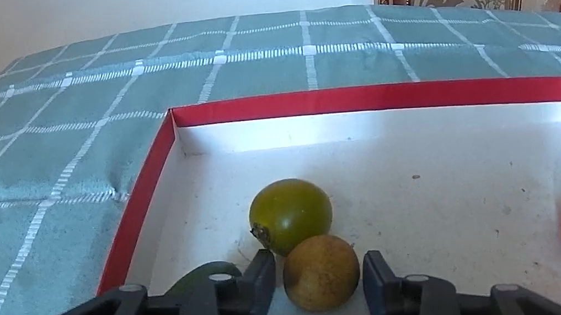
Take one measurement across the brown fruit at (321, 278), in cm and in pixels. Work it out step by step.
Real size ~ 2.8 cm
Endpoints: (321, 235), (321, 310)
Size in pixels = 310 - 235 = 75 px
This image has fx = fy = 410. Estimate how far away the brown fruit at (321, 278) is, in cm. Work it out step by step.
Depth = focal length * real size / size in pixels = 410 * 2.8 / 75 = 15.3 cm
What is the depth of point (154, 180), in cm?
19.8
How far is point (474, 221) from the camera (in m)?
0.194
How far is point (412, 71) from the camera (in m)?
0.354
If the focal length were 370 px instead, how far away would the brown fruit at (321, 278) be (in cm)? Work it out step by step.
Depth = focal length * real size / size in pixels = 370 * 2.8 / 75 = 13.8 cm
